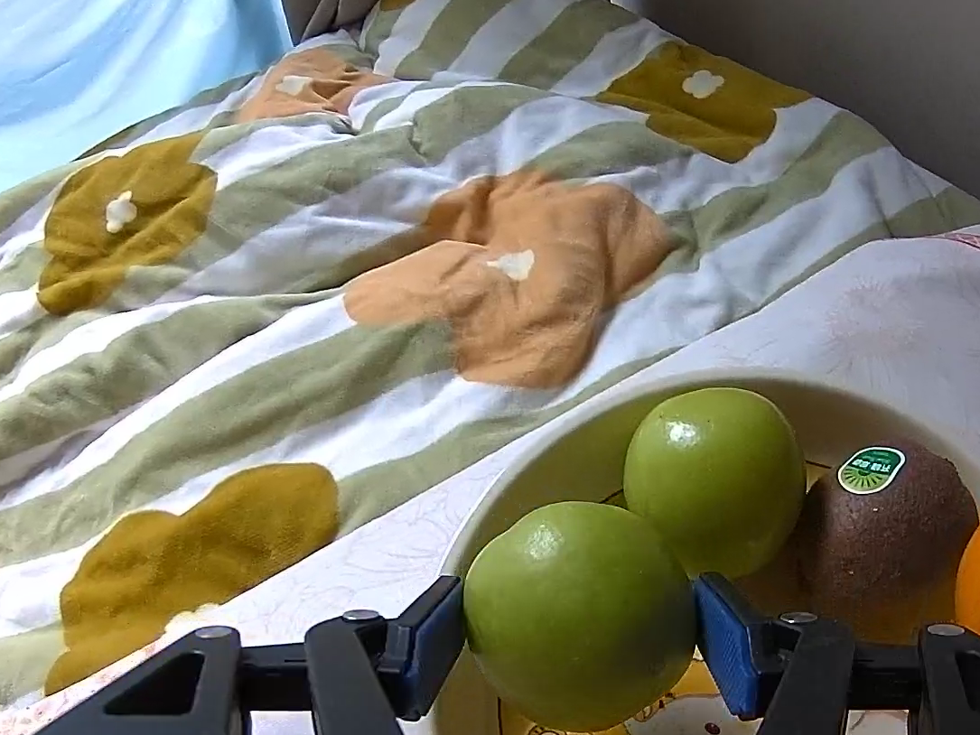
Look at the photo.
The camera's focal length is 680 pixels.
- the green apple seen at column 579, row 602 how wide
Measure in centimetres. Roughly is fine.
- 5 cm
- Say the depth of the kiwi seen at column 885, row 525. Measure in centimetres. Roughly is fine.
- 18 cm
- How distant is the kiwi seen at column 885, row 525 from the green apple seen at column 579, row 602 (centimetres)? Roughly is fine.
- 10 cm
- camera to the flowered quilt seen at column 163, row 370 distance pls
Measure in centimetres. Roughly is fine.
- 52 cm
